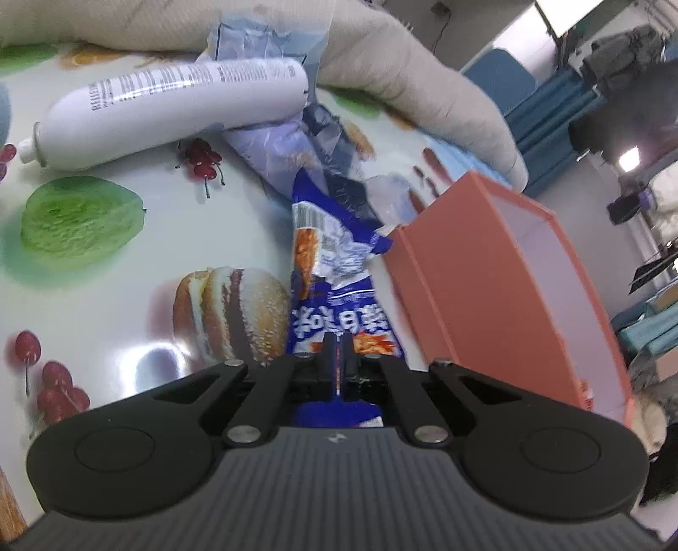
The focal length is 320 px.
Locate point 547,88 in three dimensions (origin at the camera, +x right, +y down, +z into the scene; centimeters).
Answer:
(146.2, -124.4, 162.3)

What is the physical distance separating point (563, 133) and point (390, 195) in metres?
2.156

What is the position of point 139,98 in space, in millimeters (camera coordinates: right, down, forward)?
(-126, -105, 151)

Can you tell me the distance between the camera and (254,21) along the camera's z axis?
26.6cm

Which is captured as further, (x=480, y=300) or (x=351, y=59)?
(x=351, y=59)

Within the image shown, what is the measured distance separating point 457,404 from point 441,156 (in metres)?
0.560

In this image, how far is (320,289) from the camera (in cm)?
19.5

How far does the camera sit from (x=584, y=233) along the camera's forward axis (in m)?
1.721

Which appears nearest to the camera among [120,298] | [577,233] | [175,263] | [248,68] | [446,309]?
[120,298]

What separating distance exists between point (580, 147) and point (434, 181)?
1208 millimetres

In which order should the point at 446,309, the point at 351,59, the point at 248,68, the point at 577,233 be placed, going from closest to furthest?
the point at 248,68 < the point at 446,309 < the point at 351,59 < the point at 577,233

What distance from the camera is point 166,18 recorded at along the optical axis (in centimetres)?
22.1

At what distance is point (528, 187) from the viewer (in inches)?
76.09

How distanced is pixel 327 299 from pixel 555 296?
414 mm

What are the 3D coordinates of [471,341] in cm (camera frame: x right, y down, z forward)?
(10.4, 6.0, 23.1)

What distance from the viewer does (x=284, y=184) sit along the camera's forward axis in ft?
0.797

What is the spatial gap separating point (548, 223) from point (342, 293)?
39.9 cm

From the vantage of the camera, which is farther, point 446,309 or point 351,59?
point 351,59

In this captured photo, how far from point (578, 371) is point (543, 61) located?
6.778 feet

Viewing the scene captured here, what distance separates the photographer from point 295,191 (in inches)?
8.37

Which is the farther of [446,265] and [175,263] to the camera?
[446,265]

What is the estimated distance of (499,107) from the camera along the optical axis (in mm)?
1343

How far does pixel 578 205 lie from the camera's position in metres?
1.737
